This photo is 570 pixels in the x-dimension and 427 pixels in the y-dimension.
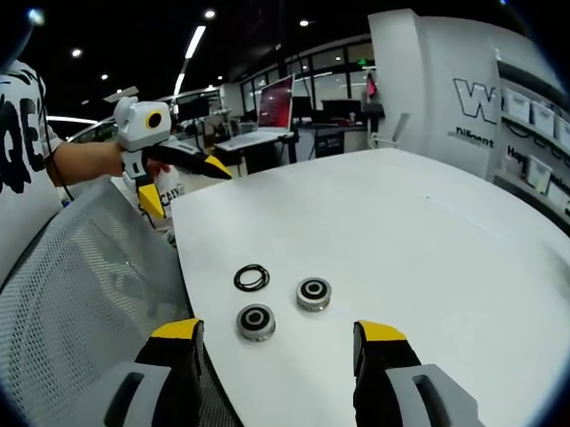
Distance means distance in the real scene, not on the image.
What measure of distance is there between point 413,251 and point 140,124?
43.1 cm

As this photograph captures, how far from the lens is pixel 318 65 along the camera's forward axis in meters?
2.882

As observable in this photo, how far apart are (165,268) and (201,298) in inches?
3.78

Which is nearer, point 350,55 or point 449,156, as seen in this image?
point 449,156

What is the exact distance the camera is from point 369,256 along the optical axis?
0.284 m

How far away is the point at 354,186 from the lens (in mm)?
510

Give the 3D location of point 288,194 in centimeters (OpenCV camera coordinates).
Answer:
(0.9, -4.6, 49.5)

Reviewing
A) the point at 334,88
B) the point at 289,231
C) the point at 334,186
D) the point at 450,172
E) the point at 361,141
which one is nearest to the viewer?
the point at 289,231

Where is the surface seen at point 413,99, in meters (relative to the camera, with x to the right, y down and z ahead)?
(1.209, -1.073, 1.426)

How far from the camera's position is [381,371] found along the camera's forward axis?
5.2cm

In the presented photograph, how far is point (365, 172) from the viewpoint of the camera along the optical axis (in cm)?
60.4

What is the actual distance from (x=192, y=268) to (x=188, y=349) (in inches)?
9.77

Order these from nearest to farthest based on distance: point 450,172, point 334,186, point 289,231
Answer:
point 289,231 < point 334,186 < point 450,172

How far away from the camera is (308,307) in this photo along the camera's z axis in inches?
8.46

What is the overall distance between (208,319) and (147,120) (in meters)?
0.260

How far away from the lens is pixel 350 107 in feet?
7.233

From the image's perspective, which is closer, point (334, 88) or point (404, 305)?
point (404, 305)

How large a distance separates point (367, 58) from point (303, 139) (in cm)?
193.2

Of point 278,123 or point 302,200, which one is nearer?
point 302,200

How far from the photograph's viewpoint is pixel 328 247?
312 millimetres

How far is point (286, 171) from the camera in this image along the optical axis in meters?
0.652

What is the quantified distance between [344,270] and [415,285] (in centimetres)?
10.5

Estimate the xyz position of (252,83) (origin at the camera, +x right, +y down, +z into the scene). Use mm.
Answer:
(-715, -2954, 3931)
